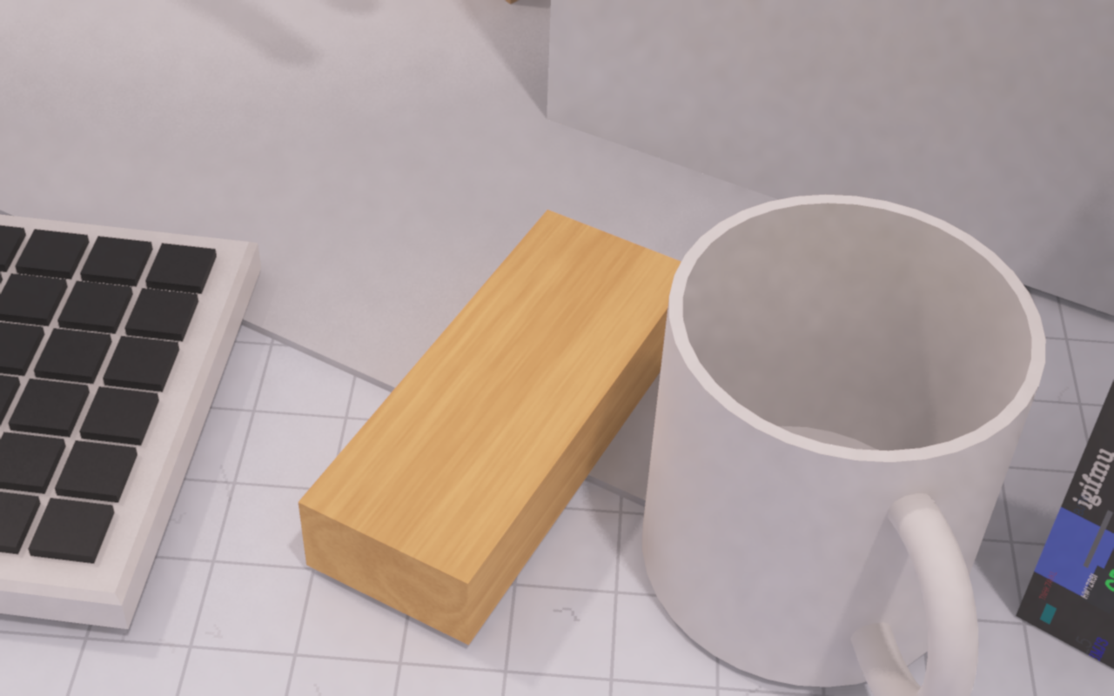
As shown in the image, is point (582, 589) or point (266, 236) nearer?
point (582, 589)

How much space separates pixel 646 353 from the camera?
44.2 cm

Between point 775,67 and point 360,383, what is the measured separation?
0.155 metres

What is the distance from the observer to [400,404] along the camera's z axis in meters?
0.416

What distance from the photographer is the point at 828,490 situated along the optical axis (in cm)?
33.9

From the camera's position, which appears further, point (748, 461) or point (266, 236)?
point (266, 236)

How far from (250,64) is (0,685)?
0.247 meters

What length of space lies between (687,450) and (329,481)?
0.306 ft

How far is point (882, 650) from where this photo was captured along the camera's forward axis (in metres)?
0.370

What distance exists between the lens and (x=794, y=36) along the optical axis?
0.473m

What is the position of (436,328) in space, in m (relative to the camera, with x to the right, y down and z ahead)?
(-0.035, -0.006, 0.472)

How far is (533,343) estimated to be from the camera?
433mm

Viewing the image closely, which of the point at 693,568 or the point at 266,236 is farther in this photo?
the point at 266,236

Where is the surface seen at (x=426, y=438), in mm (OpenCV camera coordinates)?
(-33, 23, 408)

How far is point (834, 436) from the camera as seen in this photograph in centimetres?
44.2

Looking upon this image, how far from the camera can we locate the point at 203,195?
20.03 inches

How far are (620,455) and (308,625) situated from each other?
9.7 centimetres
